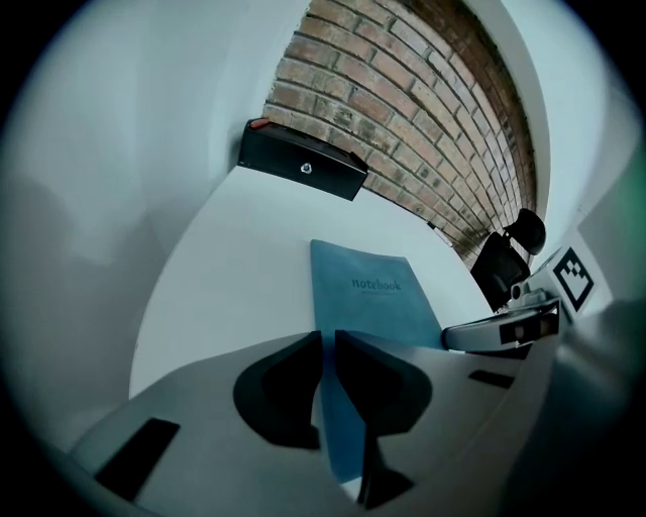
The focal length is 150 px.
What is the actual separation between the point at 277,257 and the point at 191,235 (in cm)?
8.8

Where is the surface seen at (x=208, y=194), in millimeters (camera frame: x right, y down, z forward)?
(-181, -98, 194)

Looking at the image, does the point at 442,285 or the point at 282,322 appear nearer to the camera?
the point at 282,322

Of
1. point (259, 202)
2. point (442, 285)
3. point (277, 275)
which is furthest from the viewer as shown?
point (442, 285)

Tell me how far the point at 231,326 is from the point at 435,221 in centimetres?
80.5

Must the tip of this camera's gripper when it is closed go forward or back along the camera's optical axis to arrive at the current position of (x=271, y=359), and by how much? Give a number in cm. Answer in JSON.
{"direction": "back", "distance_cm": 5.1}

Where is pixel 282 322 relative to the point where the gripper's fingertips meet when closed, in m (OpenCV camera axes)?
(-0.042, -0.002, 0.002)

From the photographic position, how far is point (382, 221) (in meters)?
0.334

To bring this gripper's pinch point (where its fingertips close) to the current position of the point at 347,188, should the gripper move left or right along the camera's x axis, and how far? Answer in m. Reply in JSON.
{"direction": "right", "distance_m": 0.039}

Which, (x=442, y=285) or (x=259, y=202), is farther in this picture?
(x=442, y=285)

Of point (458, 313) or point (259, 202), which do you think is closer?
point (259, 202)

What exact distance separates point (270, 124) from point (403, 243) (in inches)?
15.41

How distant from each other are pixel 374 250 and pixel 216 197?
0.238 meters

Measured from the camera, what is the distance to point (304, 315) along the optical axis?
124 millimetres

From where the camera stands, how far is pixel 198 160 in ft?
0.478

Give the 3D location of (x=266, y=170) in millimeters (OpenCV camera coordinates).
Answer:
(-107, -160, 249)

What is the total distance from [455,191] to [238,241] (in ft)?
2.511

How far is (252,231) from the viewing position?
156mm

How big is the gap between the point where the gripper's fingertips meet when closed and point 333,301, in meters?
0.032

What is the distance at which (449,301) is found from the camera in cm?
25.1

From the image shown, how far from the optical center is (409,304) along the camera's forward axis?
0.164 metres

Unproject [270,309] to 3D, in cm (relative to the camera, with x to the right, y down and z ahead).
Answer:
(-4.4, 4.2, 11.4)

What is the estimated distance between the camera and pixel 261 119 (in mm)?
226

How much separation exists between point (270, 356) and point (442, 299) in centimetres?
30.9

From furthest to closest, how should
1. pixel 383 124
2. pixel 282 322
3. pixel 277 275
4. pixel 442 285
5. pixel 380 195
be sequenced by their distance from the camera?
pixel 380 195 → pixel 383 124 → pixel 442 285 → pixel 277 275 → pixel 282 322

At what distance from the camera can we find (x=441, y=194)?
50.0 centimetres

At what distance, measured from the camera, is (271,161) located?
0.238 m
